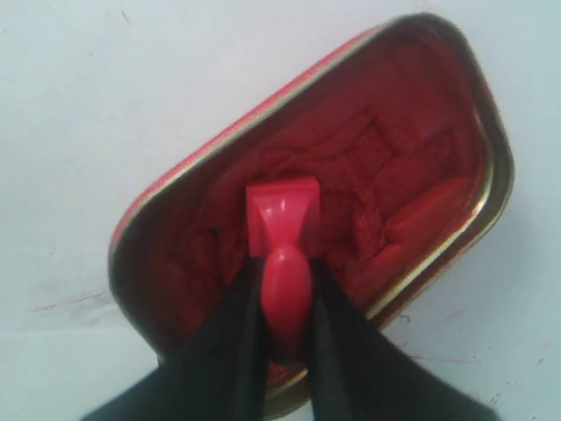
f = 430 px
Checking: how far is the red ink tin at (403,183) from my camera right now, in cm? 13.3
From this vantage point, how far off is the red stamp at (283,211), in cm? 9.9
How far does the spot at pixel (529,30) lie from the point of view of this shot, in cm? 16.3
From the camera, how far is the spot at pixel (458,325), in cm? 18.4
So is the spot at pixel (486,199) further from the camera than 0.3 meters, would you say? no
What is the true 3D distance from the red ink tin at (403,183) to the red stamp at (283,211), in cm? 5.0
